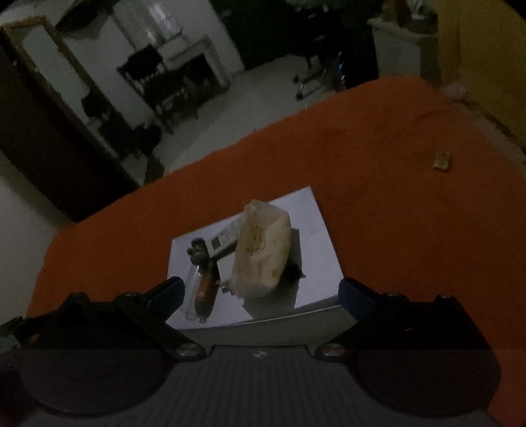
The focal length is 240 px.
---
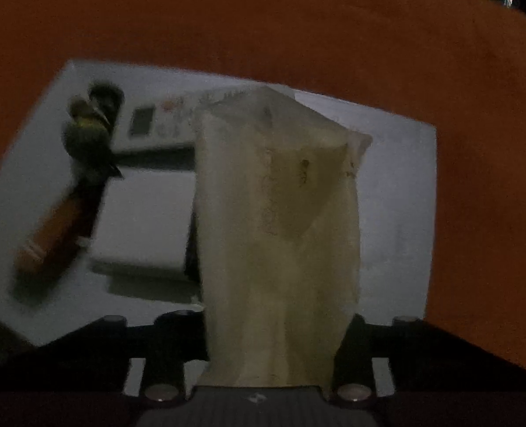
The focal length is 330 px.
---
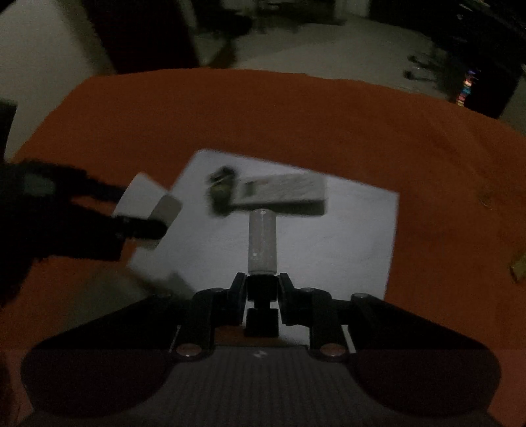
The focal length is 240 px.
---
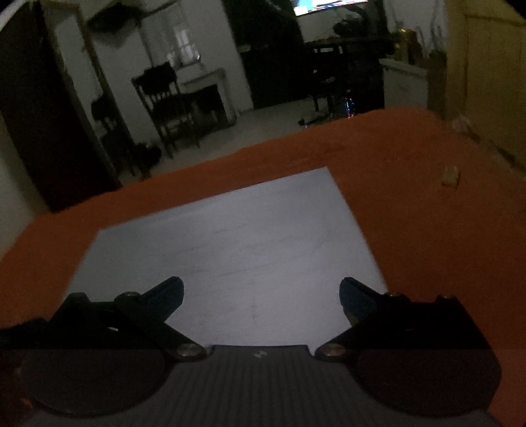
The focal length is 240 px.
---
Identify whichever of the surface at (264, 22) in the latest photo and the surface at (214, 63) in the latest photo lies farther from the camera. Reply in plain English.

Between the surface at (264, 22) in the latest photo and the surface at (214, 63) in the latest photo, the object deeper in the scene is the surface at (214, 63) in the latest photo.

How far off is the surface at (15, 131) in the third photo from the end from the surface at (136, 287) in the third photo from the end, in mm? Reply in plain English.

The surface at (136, 287) in the third photo from the end and the surface at (15, 131) in the third photo from the end sit about 244 millimetres from each other.

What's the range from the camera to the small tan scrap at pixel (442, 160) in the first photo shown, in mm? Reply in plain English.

The small tan scrap at pixel (442, 160) in the first photo shown lies at roughly 491 millimetres from the camera.

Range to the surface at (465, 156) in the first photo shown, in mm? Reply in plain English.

In camera coordinates, the surface at (465, 156) in the first photo shown has a depth of 471 millimetres.

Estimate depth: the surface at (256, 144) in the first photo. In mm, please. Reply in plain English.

The camera sees the surface at (256, 144) in the first photo at a depth of 809 millimetres.

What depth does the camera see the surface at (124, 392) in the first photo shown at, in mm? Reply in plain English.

The depth of the surface at (124, 392) in the first photo shown is 37 millimetres.

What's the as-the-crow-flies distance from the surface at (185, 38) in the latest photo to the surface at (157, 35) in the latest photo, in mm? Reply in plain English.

Going straight from the surface at (185, 38) in the latest photo to the surface at (157, 35) in the latest photo covers 409 millimetres.

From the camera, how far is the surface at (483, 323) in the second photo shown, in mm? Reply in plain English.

The surface at (483, 323) in the second photo shown is at a depth of 219 millimetres.

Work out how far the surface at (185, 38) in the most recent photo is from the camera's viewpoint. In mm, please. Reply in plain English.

The z-distance from the camera to the surface at (185, 38) in the most recent photo is 2426 millimetres.

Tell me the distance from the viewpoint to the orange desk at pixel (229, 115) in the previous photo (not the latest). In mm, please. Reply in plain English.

The range from the camera to the orange desk at pixel (229, 115) in the previous photo (not the latest) is 536 millimetres.

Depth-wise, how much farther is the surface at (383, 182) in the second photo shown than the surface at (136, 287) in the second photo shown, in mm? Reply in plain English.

From the viewpoint, the surface at (383, 182) in the second photo shown is farther than the surface at (136, 287) in the second photo shown by approximately 38 millimetres.

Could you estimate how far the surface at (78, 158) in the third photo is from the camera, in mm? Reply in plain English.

Looking through the camera, the surface at (78, 158) in the third photo is about 567 millimetres away.

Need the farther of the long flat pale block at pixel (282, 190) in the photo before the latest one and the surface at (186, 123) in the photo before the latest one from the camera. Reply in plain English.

Comparing the surface at (186, 123) in the photo before the latest one and the long flat pale block at pixel (282, 190) in the photo before the latest one, the more distant object is the surface at (186, 123) in the photo before the latest one.

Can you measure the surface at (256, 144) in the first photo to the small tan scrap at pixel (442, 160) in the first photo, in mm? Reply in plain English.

The direct distance between the surface at (256, 144) in the first photo and the small tan scrap at pixel (442, 160) in the first photo works out to 588 millimetres.

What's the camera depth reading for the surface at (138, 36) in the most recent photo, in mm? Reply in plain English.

Seen from the camera, the surface at (138, 36) in the most recent photo lies at a depth of 2148 millimetres.

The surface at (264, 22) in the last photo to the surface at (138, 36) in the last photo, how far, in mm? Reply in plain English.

Straight-line distance, the surface at (264, 22) in the last photo to the surface at (138, 36) in the last photo: 1682 millimetres.

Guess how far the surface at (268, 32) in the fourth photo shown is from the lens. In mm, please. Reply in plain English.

The surface at (268, 32) in the fourth photo shown has a depth from the camera of 2479 millimetres.

